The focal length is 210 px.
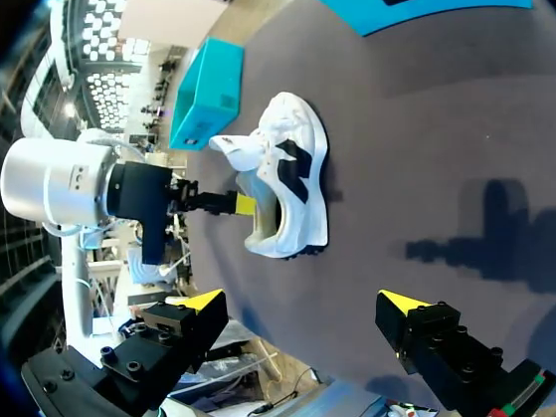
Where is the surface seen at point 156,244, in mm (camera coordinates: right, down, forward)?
(-135, 37, 201)

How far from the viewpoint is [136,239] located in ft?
9.109

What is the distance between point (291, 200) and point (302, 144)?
0.298ft

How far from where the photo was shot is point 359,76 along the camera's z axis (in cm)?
26.9

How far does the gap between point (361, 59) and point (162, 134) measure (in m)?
7.655

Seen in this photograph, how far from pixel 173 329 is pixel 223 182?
0.605 meters

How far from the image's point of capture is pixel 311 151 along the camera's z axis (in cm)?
31.1

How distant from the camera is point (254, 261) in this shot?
511mm

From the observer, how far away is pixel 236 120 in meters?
0.578

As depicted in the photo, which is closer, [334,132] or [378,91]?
[378,91]

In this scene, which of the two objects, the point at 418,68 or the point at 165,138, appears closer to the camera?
the point at 418,68

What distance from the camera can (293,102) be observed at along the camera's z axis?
1.046 feet

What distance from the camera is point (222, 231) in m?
0.654

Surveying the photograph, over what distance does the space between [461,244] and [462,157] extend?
103 mm

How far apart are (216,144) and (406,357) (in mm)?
287

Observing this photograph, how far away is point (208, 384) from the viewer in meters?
1.720

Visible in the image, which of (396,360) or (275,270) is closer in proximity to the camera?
(396,360)

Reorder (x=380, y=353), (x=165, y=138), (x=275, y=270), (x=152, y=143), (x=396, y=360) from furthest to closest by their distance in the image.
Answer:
(x=152, y=143) > (x=165, y=138) > (x=275, y=270) > (x=380, y=353) > (x=396, y=360)

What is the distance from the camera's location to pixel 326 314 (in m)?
0.333

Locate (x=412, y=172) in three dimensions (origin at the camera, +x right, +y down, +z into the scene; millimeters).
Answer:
(167, -48, 222)

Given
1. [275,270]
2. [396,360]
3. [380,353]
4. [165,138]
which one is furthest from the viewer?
[165,138]

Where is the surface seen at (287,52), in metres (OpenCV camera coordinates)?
(0.011, -0.376, 0.402)

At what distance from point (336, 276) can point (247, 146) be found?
0.791 ft
